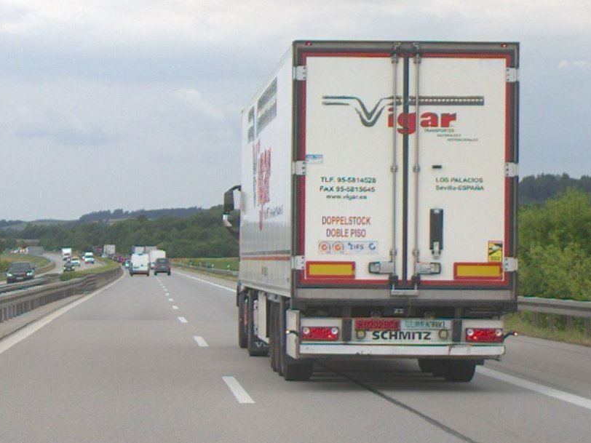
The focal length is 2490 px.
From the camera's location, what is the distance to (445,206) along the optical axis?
2758cm

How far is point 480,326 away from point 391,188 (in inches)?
72.0

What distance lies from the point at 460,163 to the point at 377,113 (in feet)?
3.48

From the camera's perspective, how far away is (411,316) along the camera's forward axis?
27763 mm

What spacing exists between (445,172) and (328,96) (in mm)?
1575

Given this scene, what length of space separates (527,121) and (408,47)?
7.94ft

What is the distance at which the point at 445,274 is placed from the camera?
27.3 m

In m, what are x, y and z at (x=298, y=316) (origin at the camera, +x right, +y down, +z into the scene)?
(0.03, 1.27, 33.70)

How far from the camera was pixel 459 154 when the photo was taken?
2759 centimetres

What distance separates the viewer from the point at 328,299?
27.4 metres

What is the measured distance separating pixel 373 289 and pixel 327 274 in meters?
0.64

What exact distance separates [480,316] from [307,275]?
2784mm

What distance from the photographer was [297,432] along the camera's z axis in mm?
21527

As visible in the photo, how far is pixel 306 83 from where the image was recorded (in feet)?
101

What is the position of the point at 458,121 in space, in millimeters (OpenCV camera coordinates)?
(1790, -1095, 27586)

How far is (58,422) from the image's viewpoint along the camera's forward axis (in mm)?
22577

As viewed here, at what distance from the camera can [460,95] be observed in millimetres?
27632

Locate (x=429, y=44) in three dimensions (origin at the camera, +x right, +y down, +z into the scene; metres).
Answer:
(1.45, -1.91, 27.37)
